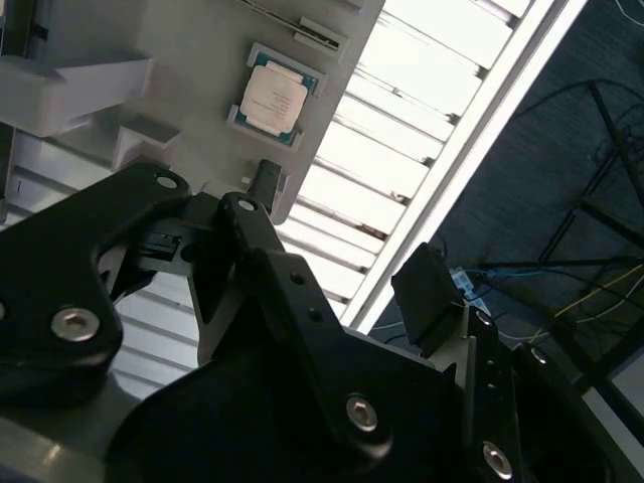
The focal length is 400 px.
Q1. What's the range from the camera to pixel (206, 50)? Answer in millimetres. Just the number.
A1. 296

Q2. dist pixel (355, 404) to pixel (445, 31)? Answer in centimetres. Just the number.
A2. 31.1

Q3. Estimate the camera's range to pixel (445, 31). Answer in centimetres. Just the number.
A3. 29.9

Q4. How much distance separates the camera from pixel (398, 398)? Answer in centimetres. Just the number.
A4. 7.9

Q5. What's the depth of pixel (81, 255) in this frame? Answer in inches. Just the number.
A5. 2.7

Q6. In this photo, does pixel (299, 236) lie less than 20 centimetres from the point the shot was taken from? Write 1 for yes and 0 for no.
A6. 0

